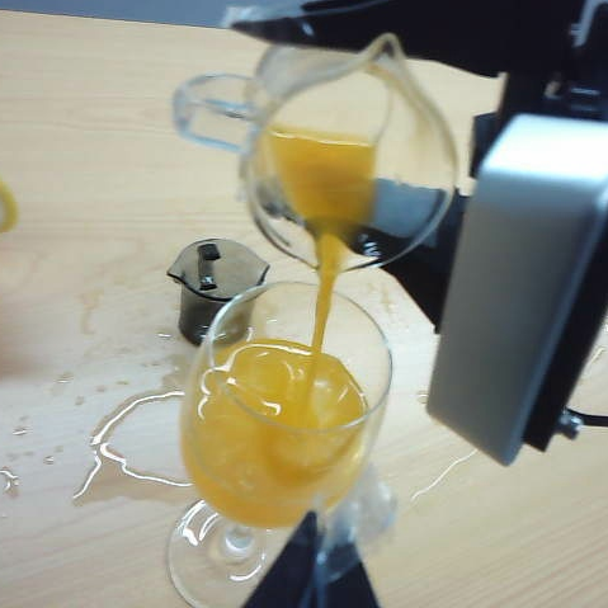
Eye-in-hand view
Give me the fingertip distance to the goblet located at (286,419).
133mm
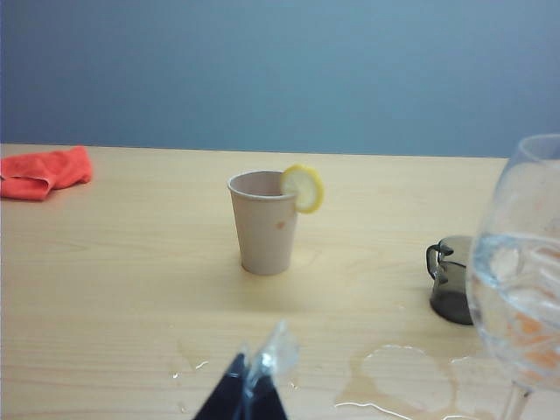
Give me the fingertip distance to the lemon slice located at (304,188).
278mm
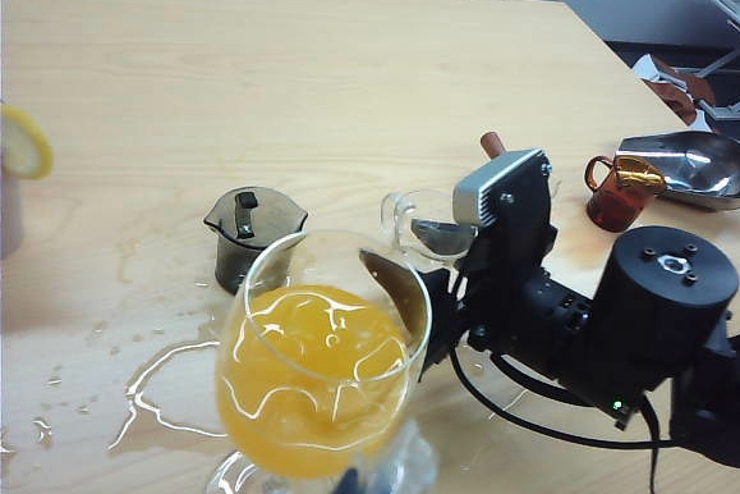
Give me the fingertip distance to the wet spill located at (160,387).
309mm
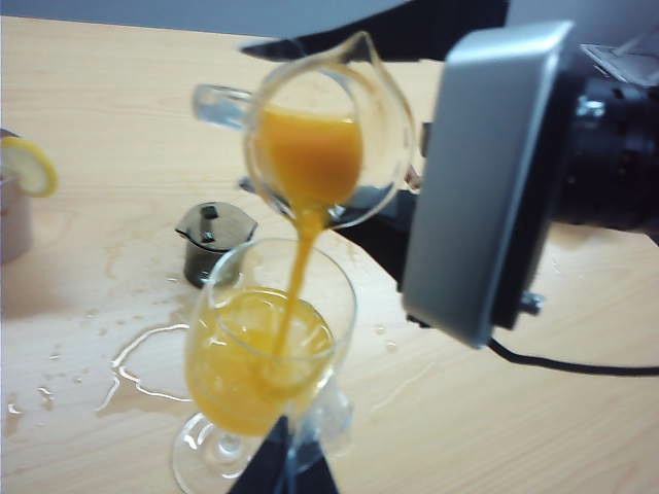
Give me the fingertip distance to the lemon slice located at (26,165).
326mm
